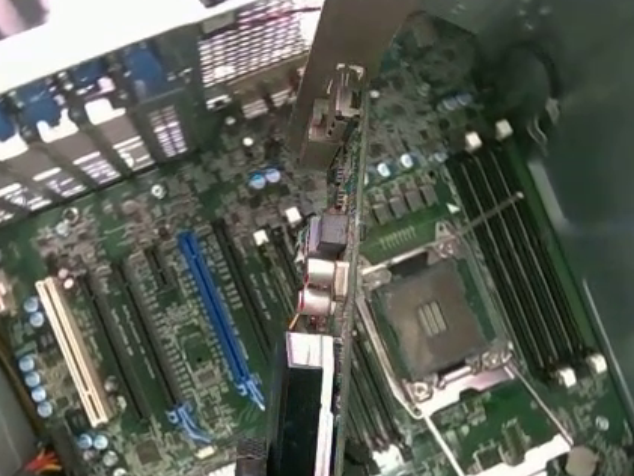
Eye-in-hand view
Work out how far the CPU socket @ (432, 312) is from the camera's viewpoint. (in cm)

The CPU socket @ (432, 312) sits about 35.5 cm away.

Work out how far the spot at pixel (332, 225) is from the camera's viewpoint. (in cm)

The spot at pixel (332, 225) sits about 14.6 cm away.

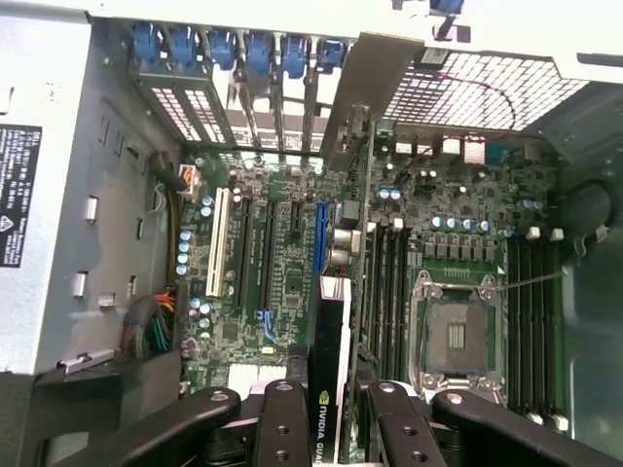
Work out how far the blue slot clips @ (259, 54) is from the camera's viewpoint. (in cm)

The blue slot clips @ (259, 54) sits about 20.8 cm away.

Work out how far the gpu @ (328, 384) is from the camera's viewpoint. (in cm)

The gpu @ (328, 384) sits about 12.5 cm away.

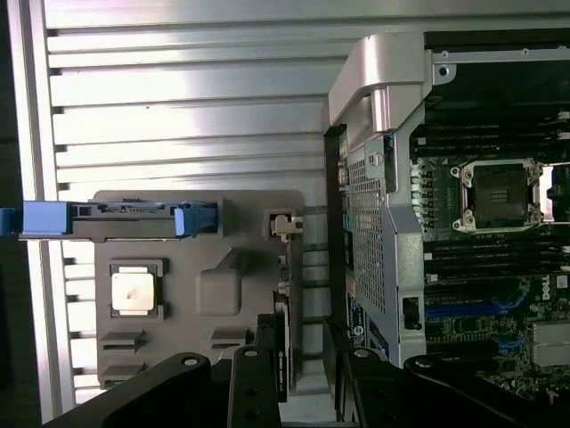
Work out how far the gpu @ (287, 307) is from the camera's viewpoint. (in cm)

The gpu @ (287, 307) sits about 30.2 cm away.

Work out how far the spot at pixel (154, 142) is from the camera's viewpoint. (in cm)

The spot at pixel (154, 142) sits about 37.2 cm away.

